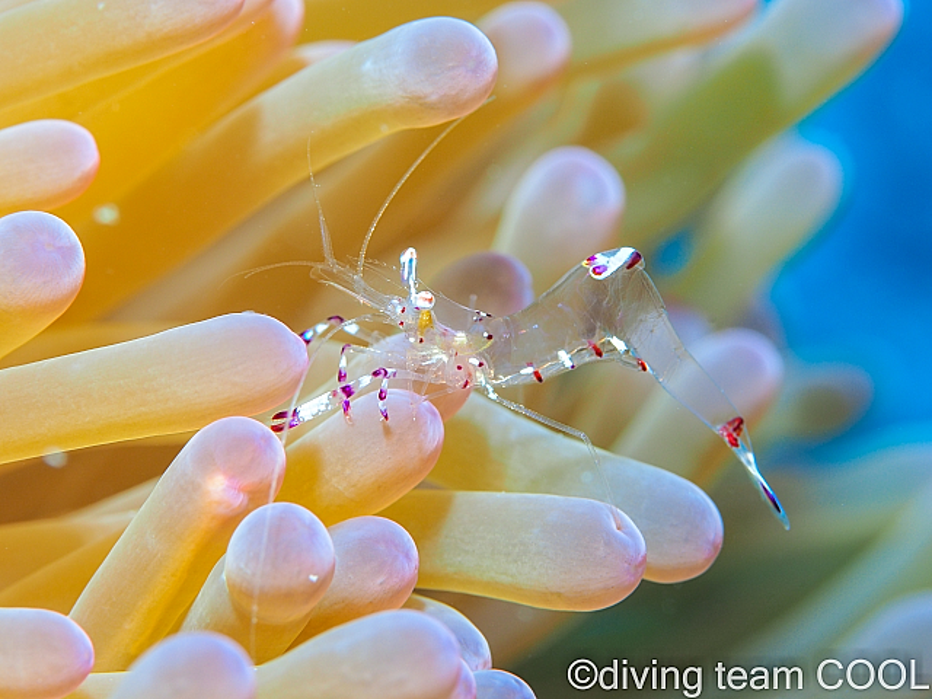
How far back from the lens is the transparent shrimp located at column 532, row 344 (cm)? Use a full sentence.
In camera coordinates, the transparent shrimp located at column 532, row 344 has a depth of 5.3 centimetres.
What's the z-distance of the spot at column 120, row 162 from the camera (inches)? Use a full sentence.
The spot at column 120, row 162 lies at roughly 1.9 inches from the camera.
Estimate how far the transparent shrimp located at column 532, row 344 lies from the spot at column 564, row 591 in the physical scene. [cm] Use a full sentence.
Measured in 3D, the distance from the spot at column 564, row 591 to the transparent shrimp located at column 532, row 344 is 1.4 centimetres.
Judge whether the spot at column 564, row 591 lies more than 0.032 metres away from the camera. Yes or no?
Yes
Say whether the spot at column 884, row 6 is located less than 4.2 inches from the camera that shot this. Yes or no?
Yes
